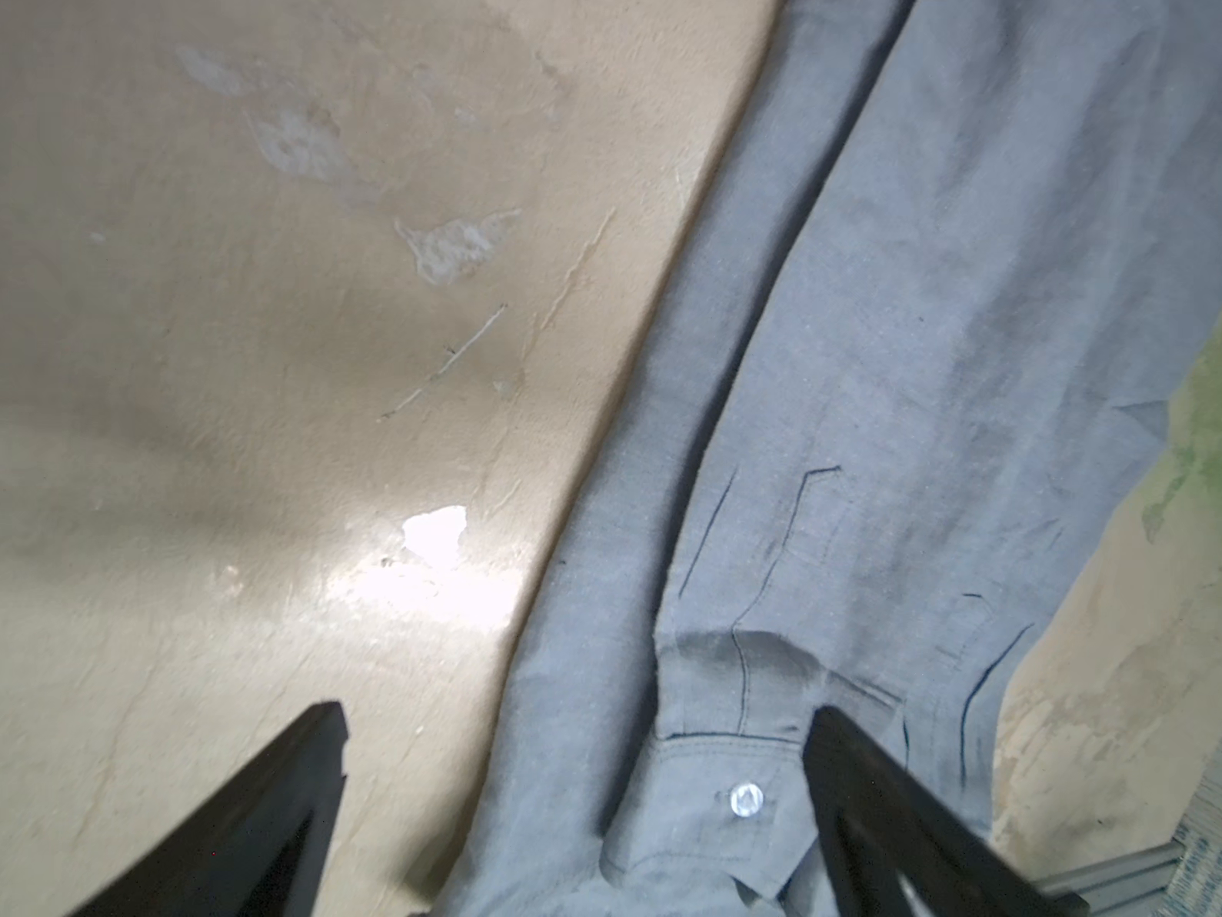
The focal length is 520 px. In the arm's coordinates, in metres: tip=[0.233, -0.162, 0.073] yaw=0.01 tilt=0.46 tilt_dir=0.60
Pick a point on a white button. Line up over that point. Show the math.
White button: pixel (746, 800)
Going straight down, the gripper lands at: (485, 583)
Gap right in the picture ≈ 0.085 m
Gap up in the picture ≈ -0.085 m
Picture right, in the arm's axes = (cos(yaw), sin(yaw)) = (cos(0.01), sin(0.01)) = (1.000, 0.010)
Picture up, in the arm's axes = (-sin(yaw), cos(yaw)) = (-0.010, 1.000)
Move = gap right × picture right + gap up × picture up = 0.085 × (1.000, 0.010) + (-0.085) × (-0.010, 1.000) = (0.086, -0.084) m
Target = tip + move = (0.233, -0.162) + (0.086, -0.084) = (0.319, -0.246) m
Length of the move = √(0.086² + (-0.084)²) = 0.120 m
Lined up before moving (within 0.02 m)? 0.120 ≥ 0.02, so no
